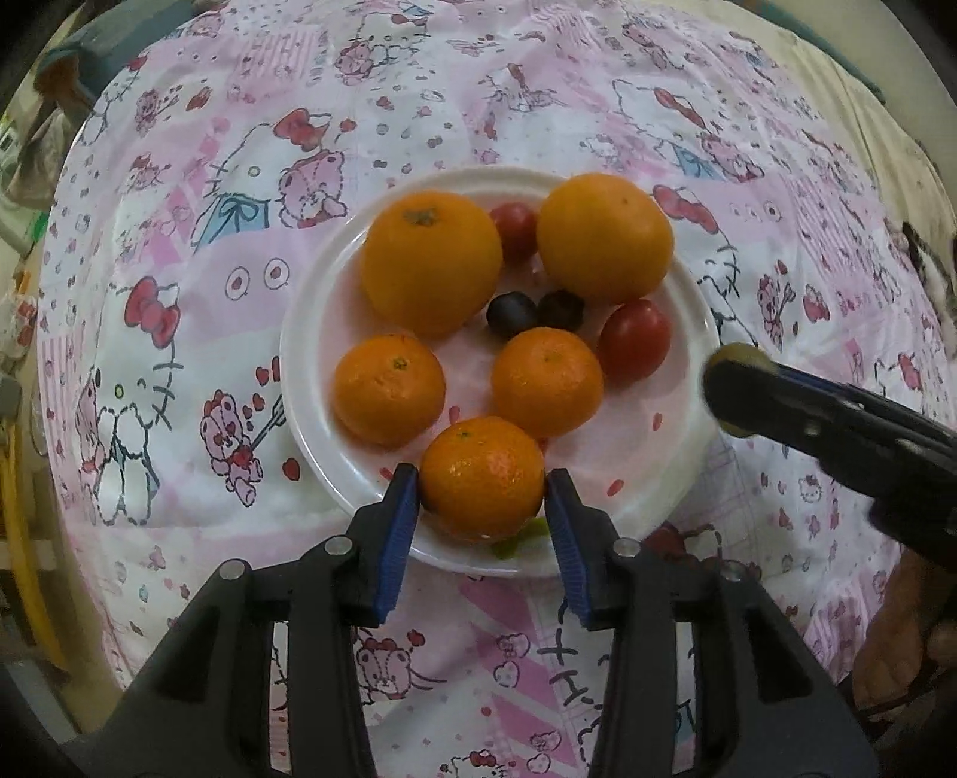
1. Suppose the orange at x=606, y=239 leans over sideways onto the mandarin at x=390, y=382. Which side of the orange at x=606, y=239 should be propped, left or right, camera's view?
Left
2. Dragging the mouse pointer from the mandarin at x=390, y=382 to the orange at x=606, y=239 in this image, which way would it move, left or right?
Right
